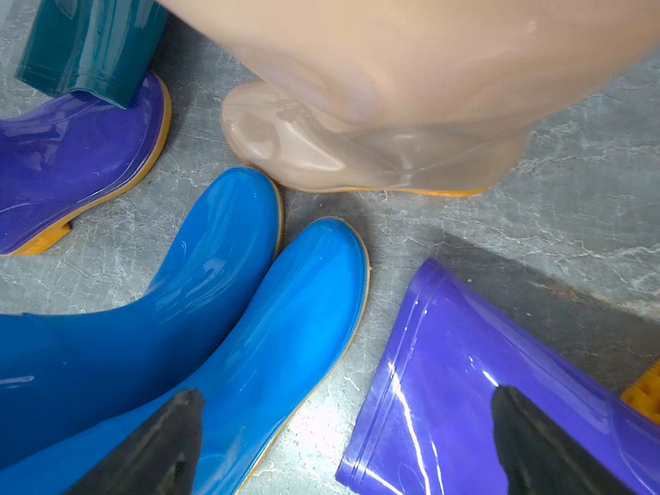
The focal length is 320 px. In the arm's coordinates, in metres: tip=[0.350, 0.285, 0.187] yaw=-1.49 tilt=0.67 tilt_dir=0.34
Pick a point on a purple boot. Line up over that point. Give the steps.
Purple boot: pixel (470, 382)
Where the gripper would land: (389, 334)
Offset right in the picture ≈ 0.052 m
Offset up in the picture ≈ -0.024 m
Picture right, in the arm's axes = (cos(yaw), sin(yaw)) = (cos(-1.49), sin(-1.49)) = (0.081, -0.997)
Picture up, in the arm's axes = (-sin(yaw), cos(yaw)) = (0.997, 0.081)
Move = offset right · picture right + offset up · picture up = 0.052 · (0.081, -0.997) + (-0.024) · (0.997, 0.081) = (-0.020, -0.054) m
Target = tip + move = (0.350, 0.285) + (-0.020, -0.054) = (0.330, 0.231) m
Length of the move = √((-0.020)² + (-0.054)²) = 0.058 m
Lined up before moving (within 0.02 m)? 0.058 ≥ 0.02, so no
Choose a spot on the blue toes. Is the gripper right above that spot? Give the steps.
Blue toes: pixel (276, 281)
Where the gripper would land: (389, 334)
Offset right in the picture ≈ -0.083 m
Offset up in the picture ≈ 0.034 m
Picture right, in the arm's axes = (cos(yaw), sin(yaw)) = (cos(-1.49), sin(-1.49)) = (0.081, -0.997)
Picture up, in the arm's axes = (-sin(yaw), cos(yaw)) = (0.997, 0.081)
Move = offset right · picture right + offset up · picture up = -0.083 · (0.081, -0.997) + 0.034 · (0.997, 0.081) = (0.027, 0.086) m
Target = tip + move = (0.350, 0.285) + (0.027, 0.086) = (0.377, 0.371) m
Length of the move = √(0.027² + 0.086²) = 0.090 m
Lined up (within 0.02 m)? 0.090 ≥ 0.02, so no
